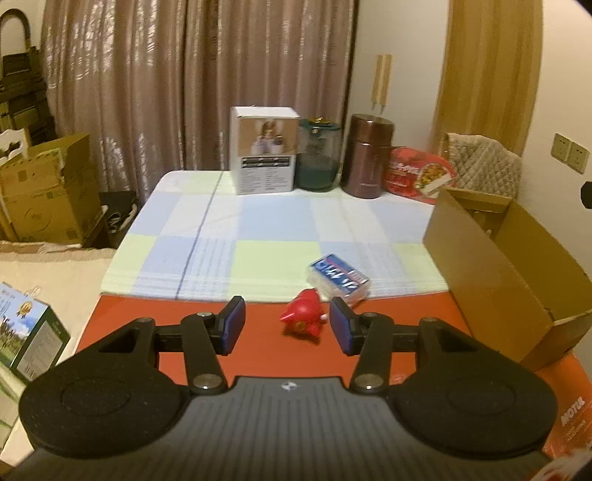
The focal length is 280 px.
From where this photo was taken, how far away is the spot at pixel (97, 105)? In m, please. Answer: 1.182 metres
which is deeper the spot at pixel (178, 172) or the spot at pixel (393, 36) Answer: the spot at pixel (393, 36)
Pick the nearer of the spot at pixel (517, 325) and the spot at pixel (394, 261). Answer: the spot at pixel (517, 325)
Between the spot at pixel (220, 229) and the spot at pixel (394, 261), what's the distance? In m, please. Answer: 0.323 metres
